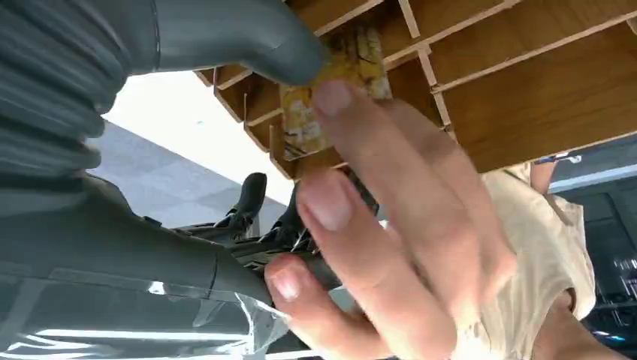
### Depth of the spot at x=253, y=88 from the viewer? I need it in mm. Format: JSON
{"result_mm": 184}

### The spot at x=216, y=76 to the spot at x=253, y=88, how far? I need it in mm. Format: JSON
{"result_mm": 23}

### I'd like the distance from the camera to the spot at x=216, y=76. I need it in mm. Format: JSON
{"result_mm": 168}

